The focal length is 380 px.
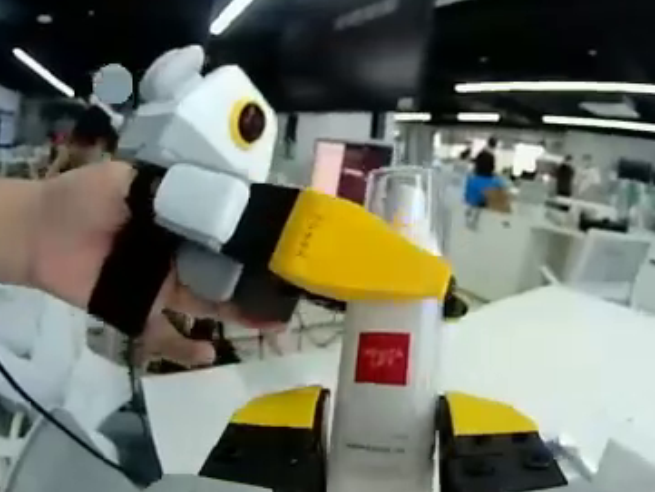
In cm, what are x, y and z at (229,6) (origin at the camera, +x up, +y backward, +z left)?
(243.0, -333.6, 111.6)

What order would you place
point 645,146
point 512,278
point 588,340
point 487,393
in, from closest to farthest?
point 487,393 → point 588,340 → point 512,278 → point 645,146

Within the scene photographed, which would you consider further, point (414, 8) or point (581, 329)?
point (581, 329)

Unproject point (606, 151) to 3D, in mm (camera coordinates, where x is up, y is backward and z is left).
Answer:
(1388, -4552, -4191)

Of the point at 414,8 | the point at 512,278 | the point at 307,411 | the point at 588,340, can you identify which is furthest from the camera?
the point at 512,278

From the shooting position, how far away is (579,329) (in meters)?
0.75

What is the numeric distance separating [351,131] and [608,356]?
4.30 m

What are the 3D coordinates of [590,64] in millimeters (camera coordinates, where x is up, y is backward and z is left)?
(2225, -3506, -3178)

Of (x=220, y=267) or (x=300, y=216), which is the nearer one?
(x=300, y=216)

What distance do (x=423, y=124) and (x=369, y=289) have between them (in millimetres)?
6008

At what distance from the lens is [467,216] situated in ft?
9.68

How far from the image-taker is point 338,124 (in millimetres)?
4608

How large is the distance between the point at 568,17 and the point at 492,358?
374.0 cm

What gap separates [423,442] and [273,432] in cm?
4.1

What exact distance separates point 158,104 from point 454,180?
333.3cm

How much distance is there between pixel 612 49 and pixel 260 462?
4766mm

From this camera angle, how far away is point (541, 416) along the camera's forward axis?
46.9cm

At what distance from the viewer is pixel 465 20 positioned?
11.326ft

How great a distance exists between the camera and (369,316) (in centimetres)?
10.6

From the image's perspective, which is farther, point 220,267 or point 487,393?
point 487,393

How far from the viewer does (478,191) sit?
9.802ft

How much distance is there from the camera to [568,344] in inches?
27.32

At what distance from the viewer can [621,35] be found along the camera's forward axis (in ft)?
8.50
